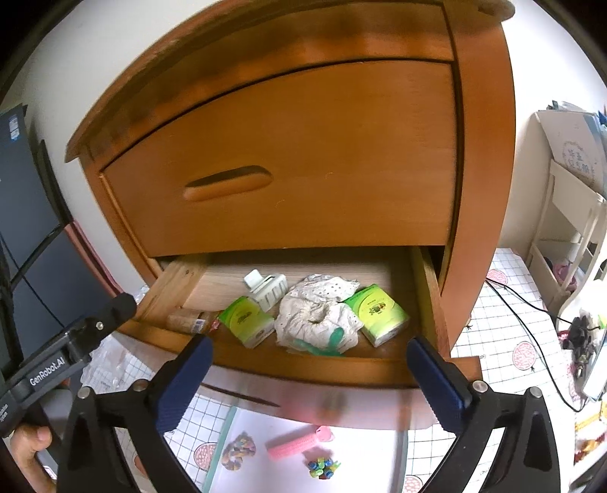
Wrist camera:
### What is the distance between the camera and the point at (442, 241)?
6.9 in

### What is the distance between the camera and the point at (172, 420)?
2.4 in

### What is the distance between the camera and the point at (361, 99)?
4.7 in

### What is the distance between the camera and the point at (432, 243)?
7.0 in

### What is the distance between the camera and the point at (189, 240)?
9.5 in

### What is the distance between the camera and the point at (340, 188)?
6.6 in

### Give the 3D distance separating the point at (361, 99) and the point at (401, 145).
1.6 in

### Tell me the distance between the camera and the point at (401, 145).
5.3 in

